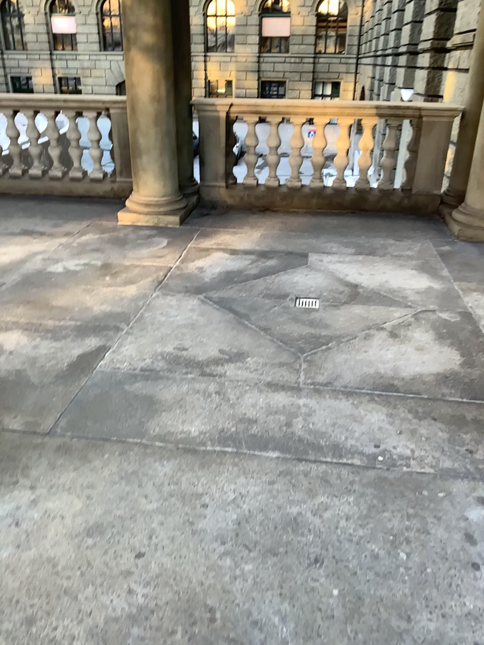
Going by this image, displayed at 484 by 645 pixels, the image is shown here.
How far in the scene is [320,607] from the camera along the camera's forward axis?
1.46m

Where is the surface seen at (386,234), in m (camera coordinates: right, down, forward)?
(1.27, -0.71, 4.70)

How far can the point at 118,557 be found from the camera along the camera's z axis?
63.0 inches

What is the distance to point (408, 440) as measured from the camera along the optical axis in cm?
211

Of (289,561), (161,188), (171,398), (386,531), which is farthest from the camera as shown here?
(161,188)

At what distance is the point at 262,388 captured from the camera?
2.44 metres

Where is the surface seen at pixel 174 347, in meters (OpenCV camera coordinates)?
(-0.35, 0.17, 2.79)

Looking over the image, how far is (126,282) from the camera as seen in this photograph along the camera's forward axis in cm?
359

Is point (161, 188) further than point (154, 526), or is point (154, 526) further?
point (161, 188)

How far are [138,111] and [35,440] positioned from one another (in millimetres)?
3400

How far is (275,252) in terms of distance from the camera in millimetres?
4203

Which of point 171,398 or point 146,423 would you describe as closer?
point 146,423

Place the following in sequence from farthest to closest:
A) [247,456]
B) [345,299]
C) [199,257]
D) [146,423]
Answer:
[199,257] → [345,299] → [146,423] → [247,456]

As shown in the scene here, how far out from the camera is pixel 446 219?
15.5 ft

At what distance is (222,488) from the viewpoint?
1862 mm

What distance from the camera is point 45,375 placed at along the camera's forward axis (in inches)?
98.7

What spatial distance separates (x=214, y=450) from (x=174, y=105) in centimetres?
359

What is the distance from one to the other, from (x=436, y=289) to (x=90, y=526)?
8.74 ft

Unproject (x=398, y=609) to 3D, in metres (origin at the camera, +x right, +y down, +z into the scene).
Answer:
(0.43, 0.80, 1.46)

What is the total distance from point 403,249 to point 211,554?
3.28m

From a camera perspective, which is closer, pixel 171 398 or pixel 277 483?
pixel 277 483

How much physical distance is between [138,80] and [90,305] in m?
2.30

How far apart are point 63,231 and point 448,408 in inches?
137
